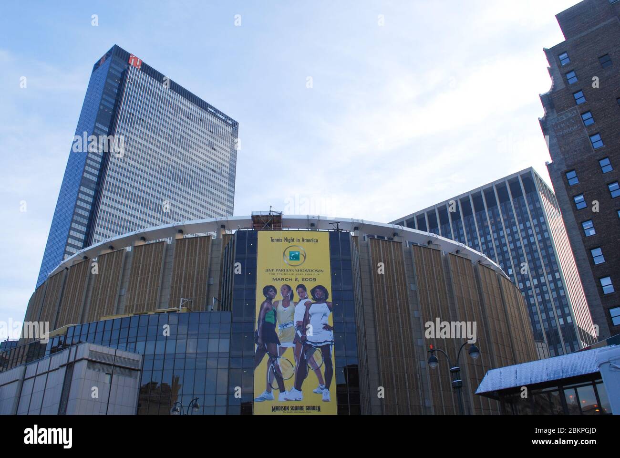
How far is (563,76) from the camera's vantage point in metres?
58.1

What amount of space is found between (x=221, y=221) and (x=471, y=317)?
133ft

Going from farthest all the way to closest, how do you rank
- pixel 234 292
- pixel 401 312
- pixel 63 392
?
pixel 401 312
pixel 234 292
pixel 63 392

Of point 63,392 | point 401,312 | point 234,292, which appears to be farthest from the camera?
point 401,312

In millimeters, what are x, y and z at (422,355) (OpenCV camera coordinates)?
(15064, 16983, 65438)

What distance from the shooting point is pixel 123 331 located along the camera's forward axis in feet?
187

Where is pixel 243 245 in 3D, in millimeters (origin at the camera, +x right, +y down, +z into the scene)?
(-8058, 2051, 59094)

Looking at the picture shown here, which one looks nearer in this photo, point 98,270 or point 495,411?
point 495,411

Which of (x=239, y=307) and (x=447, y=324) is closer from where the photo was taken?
(x=239, y=307)

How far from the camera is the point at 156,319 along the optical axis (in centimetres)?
5697

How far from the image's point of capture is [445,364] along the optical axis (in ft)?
213

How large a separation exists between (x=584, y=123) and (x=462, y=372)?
34821 mm

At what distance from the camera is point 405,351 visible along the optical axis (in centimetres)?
6500

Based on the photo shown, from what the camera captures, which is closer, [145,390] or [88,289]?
[145,390]

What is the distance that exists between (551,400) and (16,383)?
5415 centimetres

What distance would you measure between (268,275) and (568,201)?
34.1m

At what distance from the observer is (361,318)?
6153 centimetres

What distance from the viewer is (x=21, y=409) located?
5238cm

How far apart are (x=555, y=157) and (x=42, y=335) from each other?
77.7 meters

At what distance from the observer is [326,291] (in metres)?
56.4

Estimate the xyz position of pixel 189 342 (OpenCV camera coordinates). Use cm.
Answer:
(-1358, 1283, 5503)

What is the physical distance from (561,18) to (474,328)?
4283cm
